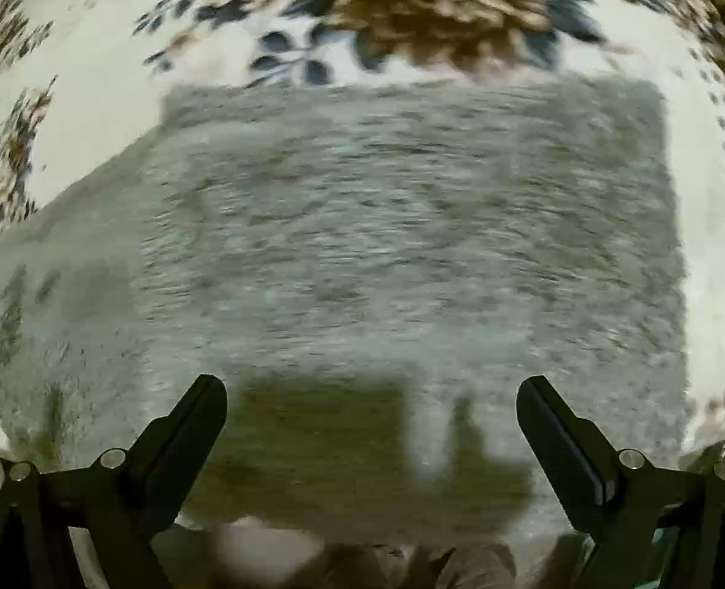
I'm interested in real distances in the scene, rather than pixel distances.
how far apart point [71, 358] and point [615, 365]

43.4 cm

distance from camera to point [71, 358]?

27.2 cm

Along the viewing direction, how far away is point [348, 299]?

20.2 cm

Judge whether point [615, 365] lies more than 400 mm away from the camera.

nope

